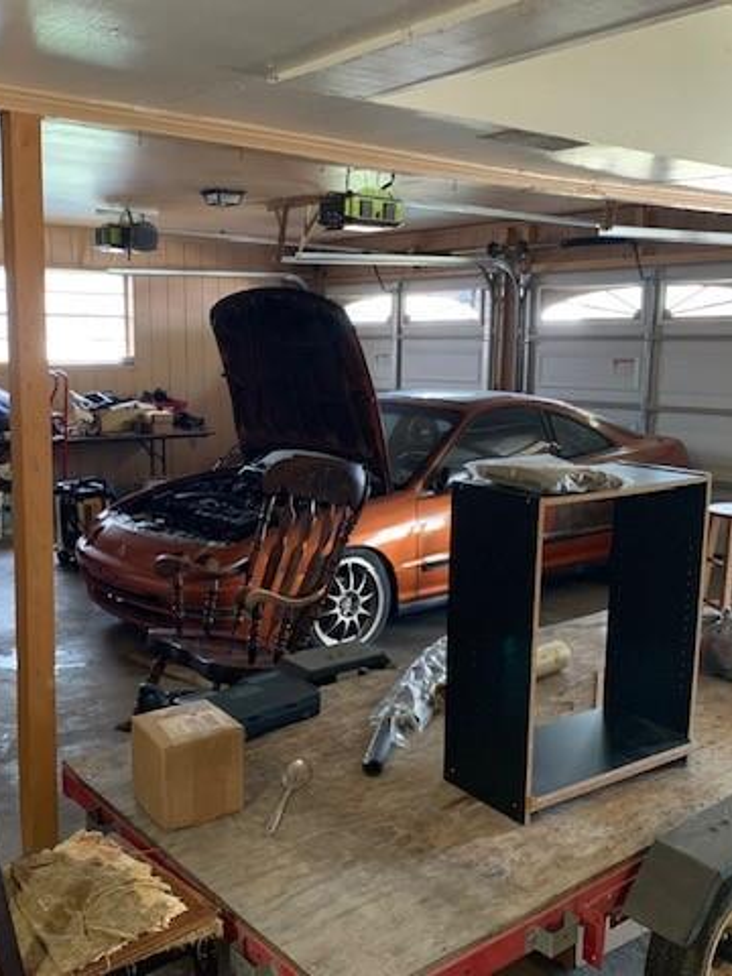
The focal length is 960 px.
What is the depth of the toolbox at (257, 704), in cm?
271.3
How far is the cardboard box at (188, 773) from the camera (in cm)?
212.5
